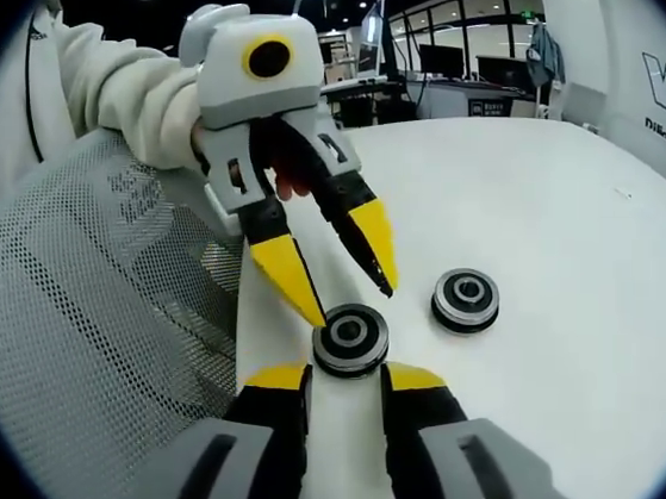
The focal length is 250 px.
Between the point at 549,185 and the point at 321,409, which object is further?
the point at 549,185

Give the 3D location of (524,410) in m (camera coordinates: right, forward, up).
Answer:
(0.101, 0.084, -0.086)

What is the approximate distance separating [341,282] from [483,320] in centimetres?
10.3

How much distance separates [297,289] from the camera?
11.7 centimetres

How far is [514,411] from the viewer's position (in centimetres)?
8.6

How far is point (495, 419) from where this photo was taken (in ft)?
0.28

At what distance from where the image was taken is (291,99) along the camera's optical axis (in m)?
0.13

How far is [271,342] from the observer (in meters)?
0.15

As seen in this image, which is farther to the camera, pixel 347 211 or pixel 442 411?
pixel 347 211

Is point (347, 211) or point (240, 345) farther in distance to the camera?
point (240, 345)

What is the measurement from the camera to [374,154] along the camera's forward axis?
388mm

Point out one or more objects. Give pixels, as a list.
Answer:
- rubber ring [383,337]

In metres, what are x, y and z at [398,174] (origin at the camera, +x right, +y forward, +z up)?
(0.086, 0.314, 0.099)

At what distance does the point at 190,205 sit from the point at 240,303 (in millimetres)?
123

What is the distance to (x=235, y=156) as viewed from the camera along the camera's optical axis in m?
0.13

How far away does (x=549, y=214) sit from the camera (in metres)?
0.20

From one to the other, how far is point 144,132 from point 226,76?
0.15 metres

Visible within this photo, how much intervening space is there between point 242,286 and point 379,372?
131 millimetres
